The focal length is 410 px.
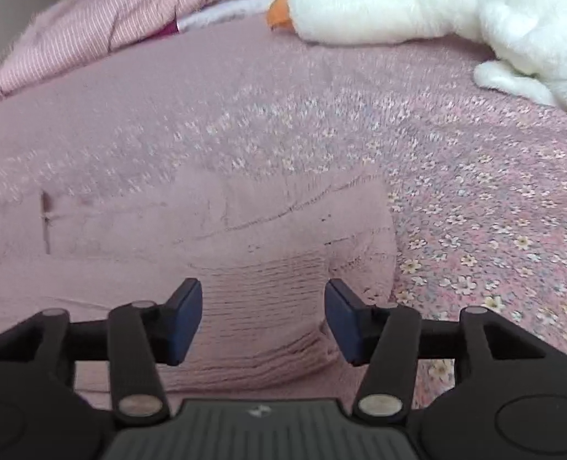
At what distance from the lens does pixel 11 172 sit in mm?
455

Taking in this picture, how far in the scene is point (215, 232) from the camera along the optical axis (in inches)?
11.01

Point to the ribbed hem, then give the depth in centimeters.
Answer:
[256, 312], 21.8 centimeters

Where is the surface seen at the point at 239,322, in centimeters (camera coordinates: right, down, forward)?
(-2.3, 5.0, 21.5)

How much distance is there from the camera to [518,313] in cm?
18.0

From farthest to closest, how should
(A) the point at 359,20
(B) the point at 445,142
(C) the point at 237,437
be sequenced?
1. (A) the point at 359,20
2. (B) the point at 445,142
3. (C) the point at 237,437

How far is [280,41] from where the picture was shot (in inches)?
25.05

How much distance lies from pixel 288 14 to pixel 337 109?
1.014ft

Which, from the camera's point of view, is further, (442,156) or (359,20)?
(359,20)

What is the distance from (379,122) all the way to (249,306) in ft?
0.70

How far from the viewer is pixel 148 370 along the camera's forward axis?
2.66 inches

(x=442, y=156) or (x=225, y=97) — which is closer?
(x=442, y=156)

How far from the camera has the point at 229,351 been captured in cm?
20.1

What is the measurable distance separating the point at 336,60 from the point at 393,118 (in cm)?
19.5

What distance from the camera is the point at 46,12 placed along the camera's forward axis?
1138mm

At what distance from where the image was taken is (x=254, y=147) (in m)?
0.37

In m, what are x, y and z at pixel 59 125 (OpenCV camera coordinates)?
(-0.352, -0.158, 0.562)

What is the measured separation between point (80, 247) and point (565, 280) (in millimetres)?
335
